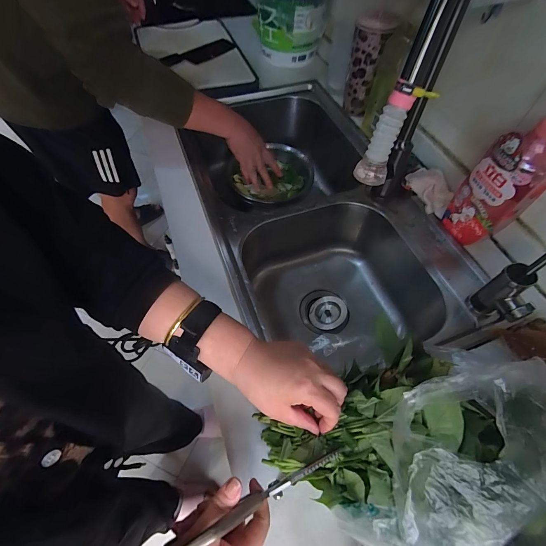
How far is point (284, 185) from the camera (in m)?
0.805
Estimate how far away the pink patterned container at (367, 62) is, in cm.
72.1
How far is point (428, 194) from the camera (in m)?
0.618
